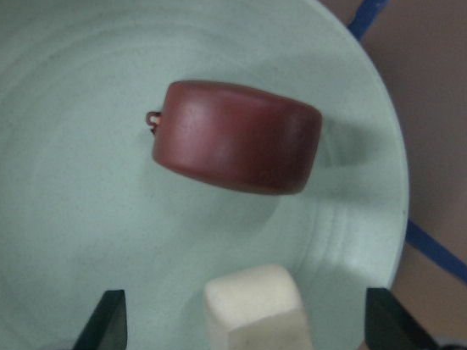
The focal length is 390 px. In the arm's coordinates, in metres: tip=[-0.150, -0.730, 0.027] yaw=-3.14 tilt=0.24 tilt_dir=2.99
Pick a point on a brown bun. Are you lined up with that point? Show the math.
Brown bun: pixel (236, 136)
Spot straight below the gripper: (242, 297)
Offset right in the picture ~ -0.010 m
Offset up in the picture ~ 0.068 m
Picture right, in the arm's axes = (cos(yaw), sin(yaw)) = (cos(-3.14), sin(-3.14)) = (-1.000, -0.002)
Picture up, in the arm's axes = (-sin(yaw), cos(yaw)) = (0.002, -1.000)
Move = offset right * picture right + offset up * picture up = -0.010 * (-1.000, -0.002) + 0.068 * (0.002, -1.000) = (0.010, -0.068) m
Goal = tip + move = (-0.150, -0.730) + (0.010, -0.068) = (-0.140, -0.798) m
Length of the move = sqrt(0.010**2 + (-0.068)**2) = 0.069 m
Lined up (within 0.02 m)? 0.069 >= 0.02, so no
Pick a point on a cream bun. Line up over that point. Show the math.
Cream bun: pixel (259, 312)
Spot straight below the gripper: (242, 297)
Offset right in the picture ~ -0.001 m
Offset up in the picture ~ 0.006 m, ignoring height (the point only appears below the landing spot because of the viewpoint)
Picture right, in the arm's axes = (cos(yaw), sin(yaw)) = (cos(-3.14), sin(-3.14)) = (-1.000, -0.002)
Picture up, in the arm's axes = (-sin(yaw), cos(yaw)) = (0.002, -1.000)
Move = offset right * picture right + offset up * picture up = -0.001 * (-1.000, -0.002) + 0.006 * (0.002, -1.000) = (0.001, -0.006) m
Goal = tip + move = (-0.150, -0.730) + (0.001, -0.006) = (-0.149, -0.736) m
Length of the move = sqrt(0.001**2 + (-0.006)**2) = 0.006 m
Lined up already (within 0.02 m)? 0.006 < 0.02, so yes
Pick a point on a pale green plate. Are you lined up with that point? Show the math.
Pale green plate: pixel (33, 207)
Spot straight below the gripper: (242, 297)
Offset right in the picture ~ -0.080 m
Offset up in the picture ~ 0.040 m
Picture right, in the arm's axes = (cos(yaw), sin(yaw)) = (cos(-3.14), sin(-3.14)) = (-1.000, -0.002)
Picture up, in the arm's axes = (-sin(yaw), cos(yaw)) = (0.002, -1.000)
Move = offset right * picture right + offset up * picture up = -0.080 * (-1.000, -0.002) + 0.040 * (0.002, -1.000) = (0.080, -0.040) m
Goal = tip + move = (-0.150, -0.730) + (0.080, -0.040) = (-0.070, -0.770) m
Length of the move = sqrt(0.080**2 + (-0.040)**2) = 0.089 m
Lined up (within 0.02 m)? 0.089 >= 0.02, so no
